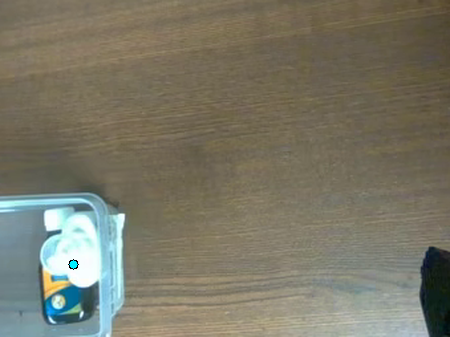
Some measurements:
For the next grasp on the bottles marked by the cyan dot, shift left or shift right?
Left.
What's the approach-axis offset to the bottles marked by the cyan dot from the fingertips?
8.2 inches.
